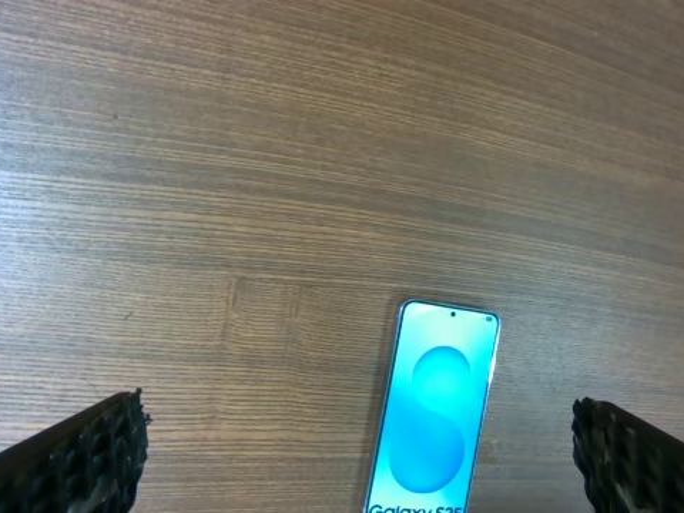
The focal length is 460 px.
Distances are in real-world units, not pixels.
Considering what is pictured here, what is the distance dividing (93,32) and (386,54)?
0.164 m

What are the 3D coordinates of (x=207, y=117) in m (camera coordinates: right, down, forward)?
(-0.075, -0.078, 0.265)

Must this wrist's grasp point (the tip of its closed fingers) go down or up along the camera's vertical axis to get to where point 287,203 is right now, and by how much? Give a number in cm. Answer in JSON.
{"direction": "up", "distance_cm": 6.6}

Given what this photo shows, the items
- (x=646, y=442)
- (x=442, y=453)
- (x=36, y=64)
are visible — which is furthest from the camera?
(x=442, y=453)

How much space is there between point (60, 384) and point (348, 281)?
0.537 feet

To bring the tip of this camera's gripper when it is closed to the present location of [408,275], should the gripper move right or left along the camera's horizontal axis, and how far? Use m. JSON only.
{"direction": "right", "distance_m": 0.038}

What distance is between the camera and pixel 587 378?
12.89 inches

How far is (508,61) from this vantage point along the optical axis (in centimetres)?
30.8

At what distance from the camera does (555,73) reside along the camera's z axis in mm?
316

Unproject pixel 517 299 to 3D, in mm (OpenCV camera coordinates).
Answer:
(122, 30, 312)

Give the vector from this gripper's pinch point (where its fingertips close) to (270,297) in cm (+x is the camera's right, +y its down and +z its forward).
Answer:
(-4.7, -1.0, 17.9)

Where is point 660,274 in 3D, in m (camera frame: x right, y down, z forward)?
(0.247, 0.014, 0.342)

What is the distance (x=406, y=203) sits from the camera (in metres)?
0.293

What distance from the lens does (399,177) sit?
292 mm

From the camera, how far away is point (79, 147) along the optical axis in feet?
0.821

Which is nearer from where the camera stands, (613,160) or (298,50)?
(298,50)

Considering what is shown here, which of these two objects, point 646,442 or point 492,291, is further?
point 492,291

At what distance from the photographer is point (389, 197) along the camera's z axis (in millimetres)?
290

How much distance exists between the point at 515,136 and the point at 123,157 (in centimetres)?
24.4

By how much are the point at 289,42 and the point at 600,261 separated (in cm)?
26.2

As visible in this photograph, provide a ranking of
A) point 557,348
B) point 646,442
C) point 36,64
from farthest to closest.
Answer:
point 557,348 → point 36,64 → point 646,442

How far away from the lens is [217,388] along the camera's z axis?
0.267 metres

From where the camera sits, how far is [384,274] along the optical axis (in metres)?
0.290

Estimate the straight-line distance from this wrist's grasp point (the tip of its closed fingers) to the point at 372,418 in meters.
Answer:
0.206

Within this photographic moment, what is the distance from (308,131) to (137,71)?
9.7 centimetres

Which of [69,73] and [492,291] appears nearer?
[69,73]

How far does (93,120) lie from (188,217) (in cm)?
6.9
